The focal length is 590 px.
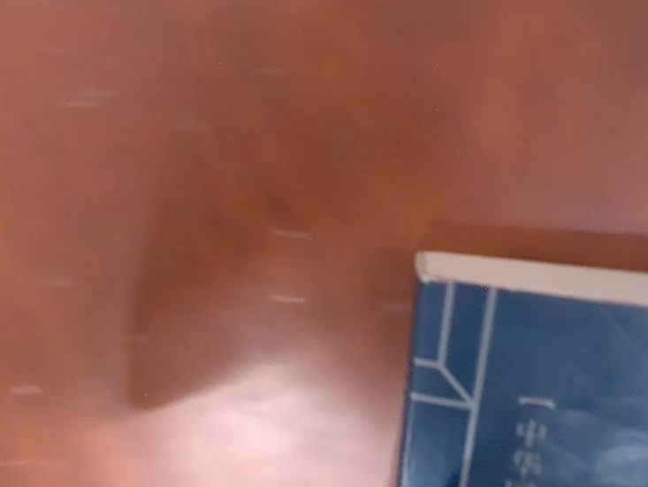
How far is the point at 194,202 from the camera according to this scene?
94 millimetres

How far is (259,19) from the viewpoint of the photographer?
0.08 metres

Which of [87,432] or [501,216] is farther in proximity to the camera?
[87,432]

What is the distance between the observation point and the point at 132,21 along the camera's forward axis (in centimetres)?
8.6

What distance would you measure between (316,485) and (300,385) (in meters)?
0.02

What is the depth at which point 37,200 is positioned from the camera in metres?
0.10

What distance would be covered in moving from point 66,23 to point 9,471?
0.08m

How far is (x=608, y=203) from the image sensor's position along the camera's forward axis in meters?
0.09

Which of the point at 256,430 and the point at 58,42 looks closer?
the point at 58,42

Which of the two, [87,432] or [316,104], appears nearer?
[316,104]

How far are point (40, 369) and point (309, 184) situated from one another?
6.1 centimetres

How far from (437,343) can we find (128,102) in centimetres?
5.9

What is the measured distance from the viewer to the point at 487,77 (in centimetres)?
8.5

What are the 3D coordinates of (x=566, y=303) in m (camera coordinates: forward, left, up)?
(0.089, -0.034, -0.008)

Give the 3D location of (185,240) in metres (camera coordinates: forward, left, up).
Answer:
(0.097, 0.023, 0.001)

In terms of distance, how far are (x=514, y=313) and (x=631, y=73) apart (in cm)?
3.5

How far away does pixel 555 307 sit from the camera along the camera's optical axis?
3.52 inches

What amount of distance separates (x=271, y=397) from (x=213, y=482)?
0.85 inches

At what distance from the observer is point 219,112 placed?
8.9cm

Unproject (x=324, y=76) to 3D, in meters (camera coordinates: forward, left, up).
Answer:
(0.086, 0.000, 0.023)

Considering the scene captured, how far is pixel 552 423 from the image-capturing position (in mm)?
93
